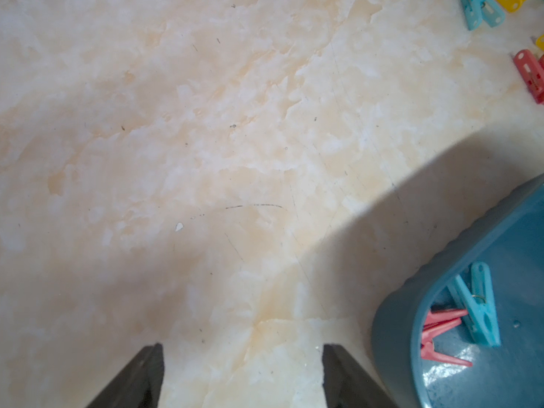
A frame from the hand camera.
**Question:** Can you confirm the teal clothespin at column 479, row 301 lies to the right of the end effector? (Y/N)
**Answer:** Y

**Question:** how far is the red clothespin at column 437, row 327 off the gripper centerline, left or right? Measure in cm.
**Answer:** right by 14.0 centimeters

**Question:** Along the gripper's axis, how far is the teal clothespin at column 479, row 301 ahead of the jaws? Measure in cm.
**Answer:** 7.6 centimeters

